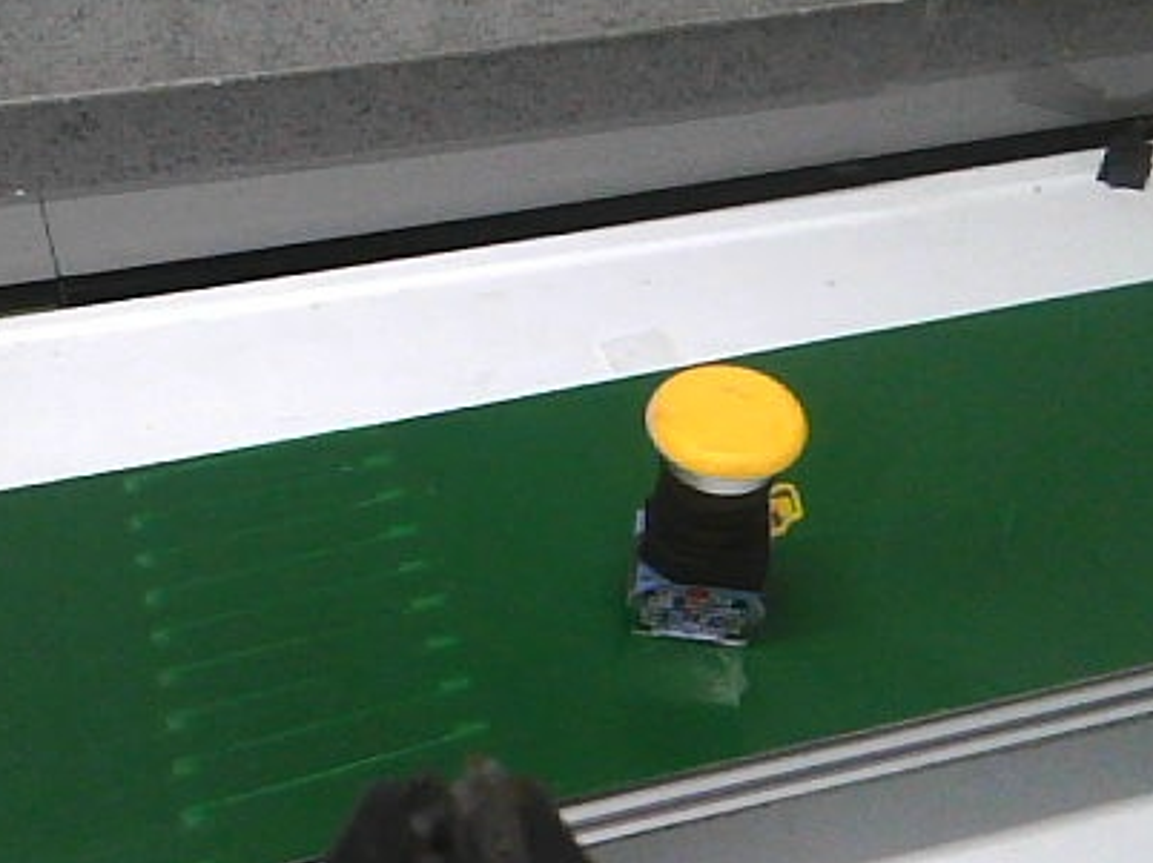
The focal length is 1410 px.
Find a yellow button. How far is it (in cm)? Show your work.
Location: (721, 420)
Edge pixels: (646, 422), (804, 422)
Size in the image = 804 - 646 = 158 px
Actual size ≈ 3.8 cm
Depth = focal length · actual size / size in the image = 1410 · 3.8 / 158 = 33.9 cm
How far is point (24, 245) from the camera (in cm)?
57.3
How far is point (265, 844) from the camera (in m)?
0.343
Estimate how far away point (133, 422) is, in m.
0.545
